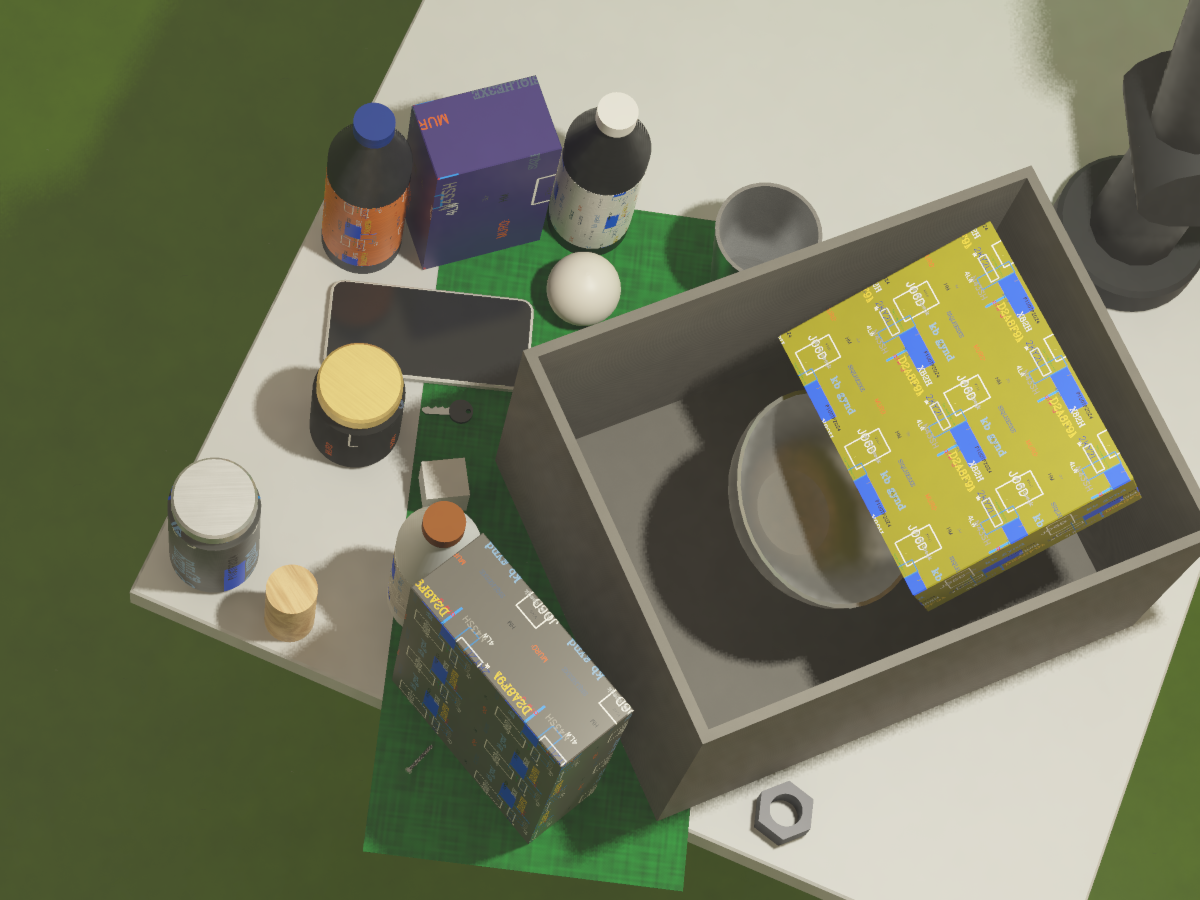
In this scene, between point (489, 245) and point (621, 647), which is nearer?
point (621, 647)

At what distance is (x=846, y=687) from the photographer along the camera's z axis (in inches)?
79.49

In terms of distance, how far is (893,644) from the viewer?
2.259m

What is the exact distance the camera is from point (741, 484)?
7.046 feet

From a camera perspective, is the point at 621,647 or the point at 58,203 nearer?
the point at 621,647

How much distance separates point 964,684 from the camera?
221.1 cm

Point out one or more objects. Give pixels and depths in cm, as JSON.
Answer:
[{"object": "cylinder", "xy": [290, 603], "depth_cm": 214.3}, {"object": "box", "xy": [959, 417], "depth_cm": 206.2}]

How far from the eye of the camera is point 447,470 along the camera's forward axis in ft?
7.318

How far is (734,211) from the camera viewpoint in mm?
2281

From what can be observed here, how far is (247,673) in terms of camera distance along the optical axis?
2859 mm

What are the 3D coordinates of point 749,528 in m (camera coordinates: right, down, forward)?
(0.104, 0.054, 2.092)

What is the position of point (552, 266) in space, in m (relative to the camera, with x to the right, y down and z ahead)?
(-0.037, -0.142, 2.336)

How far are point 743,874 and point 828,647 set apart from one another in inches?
25.62

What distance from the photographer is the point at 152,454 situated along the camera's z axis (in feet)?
9.592

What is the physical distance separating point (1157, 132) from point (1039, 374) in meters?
0.247

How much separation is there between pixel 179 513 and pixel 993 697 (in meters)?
0.624

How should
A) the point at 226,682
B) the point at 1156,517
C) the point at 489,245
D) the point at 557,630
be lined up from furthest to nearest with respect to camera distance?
the point at 226,682
the point at 489,245
the point at 1156,517
the point at 557,630

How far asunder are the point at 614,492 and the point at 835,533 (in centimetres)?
18.4
